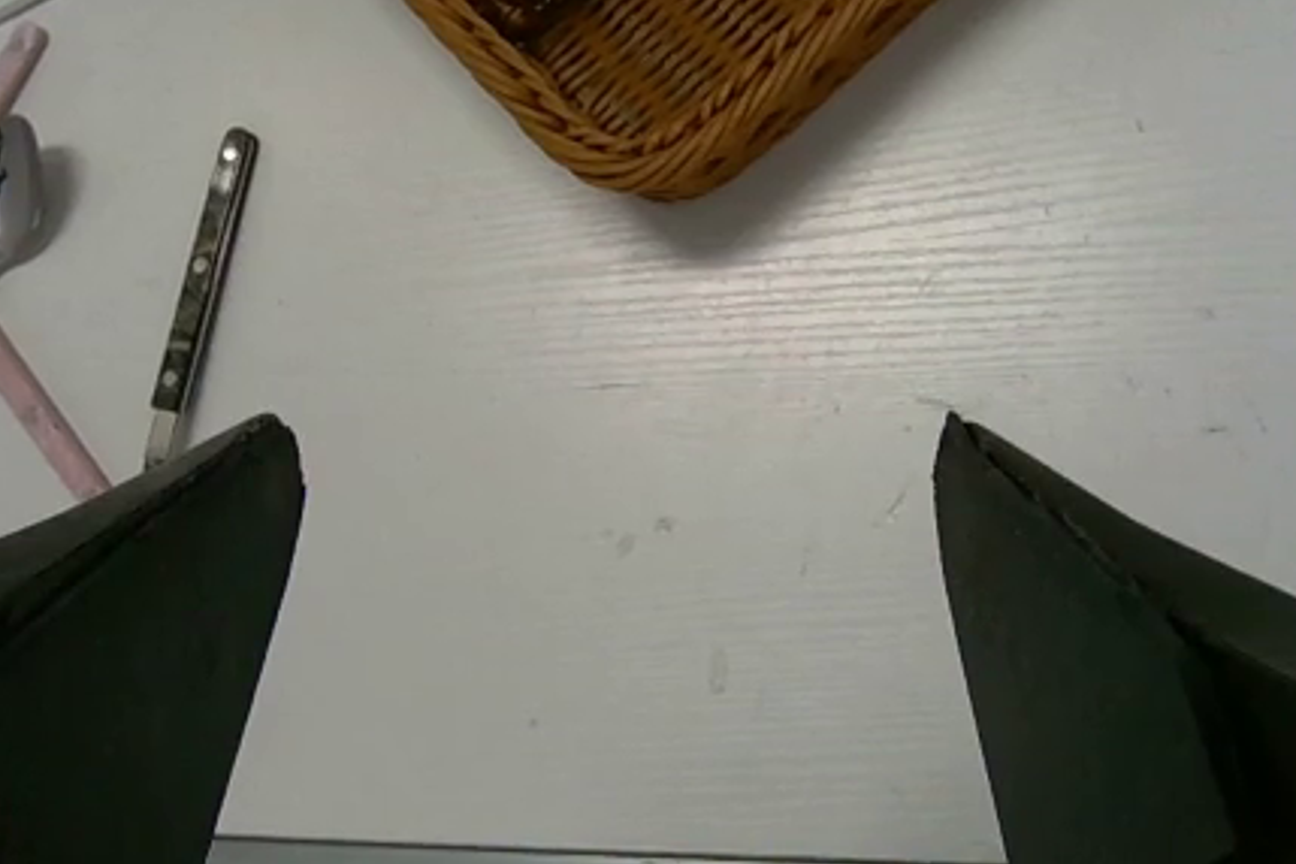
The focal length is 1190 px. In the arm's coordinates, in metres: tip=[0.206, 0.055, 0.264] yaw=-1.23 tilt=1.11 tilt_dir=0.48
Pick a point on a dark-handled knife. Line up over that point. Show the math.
Dark-handled knife: pixel (237, 152)
Spot straight below the gripper: (849, 516)
Gap right in the image ~ -0.240 m
Gap up in the image ~ 0.141 m
Image right, in the arm's axes = (cos(yaw), sin(yaw)) = (cos(-1.23), sin(-1.23)) = (0.334, -0.942)
Image up, in the arm's axes = (-sin(yaw), cos(yaw)) = (0.942, 0.334)
Move = gap right * image right + gap up * image up = -0.240 * (0.334, -0.942) + 0.141 * (0.942, 0.334) = (0.053, 0.273) m
Target = tip + move = (0.206, 0.055) + (0.053, 0.273) = (0.259, 0.328) m
Length of the move = sqrt(0.053**2 + 0.273**2) = 0.278 m
Lined up before the move (within 0.02 m)? 0.278 >= 0.02, so no
